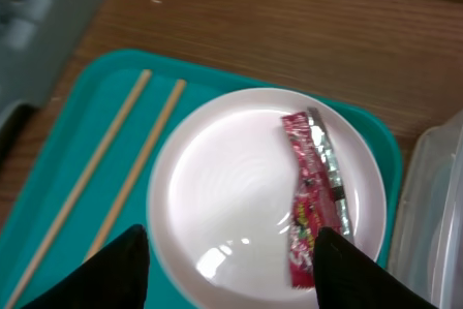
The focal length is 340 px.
The distance from the fingertips to the crinkled red wrapper at pixel (x=313, y=207) is 7 inches.
Along the tool axis, the thin wooden chopstick at pixel (x=146, y=74) sits beyond the tool tip by 10 inches.
Seen from the wrist camera, the teal tray at pixel (x=106, y=80) is offset from the fingertips by 5 inches left.
Lining my fingers up with the thin wooden chopstick at pixel (x=146, y=74) takes a sideways move of 3 inches left.
Moving straight along its axis, the tool tip reaches the level of the teal tray at pixel (x=106, y=80) after 10 inches.
